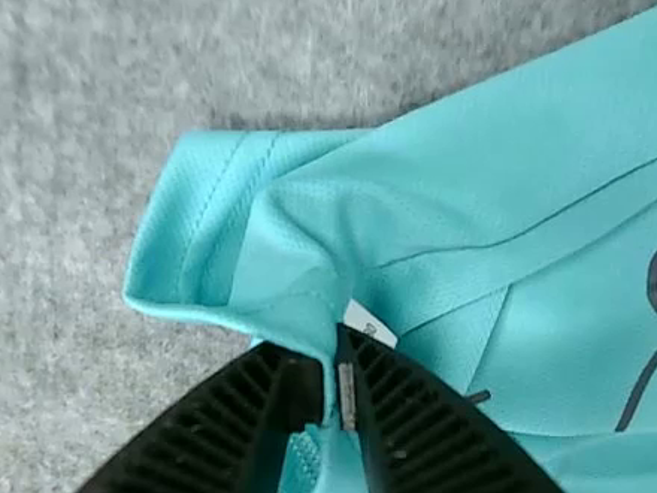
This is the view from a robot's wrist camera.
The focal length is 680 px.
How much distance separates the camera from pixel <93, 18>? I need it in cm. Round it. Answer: Maybe 15 cm.
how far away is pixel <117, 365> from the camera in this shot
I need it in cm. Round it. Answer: It's about 19 cm away.
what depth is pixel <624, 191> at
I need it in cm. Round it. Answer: About 15 cm from the camera.
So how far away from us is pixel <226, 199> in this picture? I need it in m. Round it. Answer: The camera is 0.15 m from pixel <226, 199>.
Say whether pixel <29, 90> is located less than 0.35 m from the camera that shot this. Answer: yes
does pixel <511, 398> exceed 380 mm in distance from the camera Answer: no
